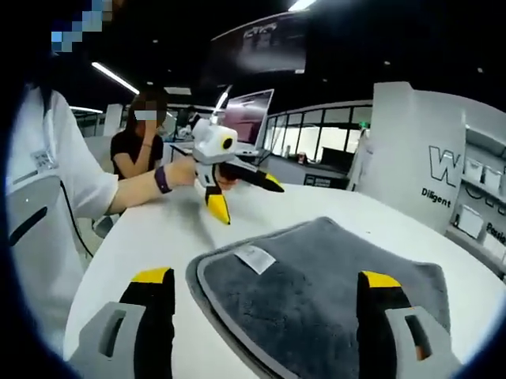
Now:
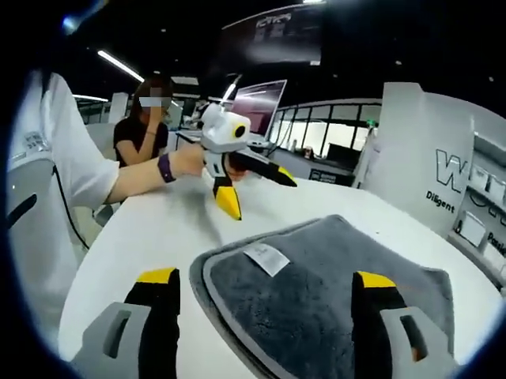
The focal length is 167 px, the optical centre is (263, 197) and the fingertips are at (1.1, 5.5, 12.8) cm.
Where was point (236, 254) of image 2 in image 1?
[227, 256]
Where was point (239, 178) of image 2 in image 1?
[229, 186]
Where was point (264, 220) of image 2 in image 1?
[253, 225]
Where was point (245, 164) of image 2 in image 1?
[235, 173]
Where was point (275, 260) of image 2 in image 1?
[262, 259]
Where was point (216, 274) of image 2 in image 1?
[209, 273]
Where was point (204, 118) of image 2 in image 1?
[194, 132]
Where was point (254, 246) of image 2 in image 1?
[243, 248]
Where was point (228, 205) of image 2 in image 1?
[218, 211]
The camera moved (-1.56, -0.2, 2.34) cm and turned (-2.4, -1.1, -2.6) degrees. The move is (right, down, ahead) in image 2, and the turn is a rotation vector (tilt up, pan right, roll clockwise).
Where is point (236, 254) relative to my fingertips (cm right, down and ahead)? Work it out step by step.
In image 1: (227, 256)
Lens distortion: small
Without the rotation = (227, 256) rotated by (2.4, 1.1, 2.6) degrees = (228, 246)
Shift in x = 228 - 236 = -8 px, too small to triangulate
Estimated depth ≈ 19.5 cm
Right of the camera ≈ -3.3 cm
Down from the camera ≈ 7.1 cm
Offset = (right, down, depth) - fingertips = (-3.3, 7.1, 19.5) - (1.1, 5.5, 12.8) = (-4.4, 1.6, 6.7) cm
Between the fingers? no
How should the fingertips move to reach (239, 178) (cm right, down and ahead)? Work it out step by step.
In image 1: (229, 186)
Lens distortion: small
Without the rotation = (229, 186) rotated by (2.4, 1.1, 2.6) degrees = (233, 178)
Shift in x = 233 - 239 = -6 px, too small to triangulate
Estimated depth ≈ 34.8 cm
Right of the camera ≈ -4.9 cm
Down from the camera ≈ -4.1 cm
Offset = (right, down, depth) - fingertips = (-4.9, -4.1, 34.8) - (1.1, 5.5, 12.8) = (-6.0, -9.6, 22.0) cm
Between the fingers? no
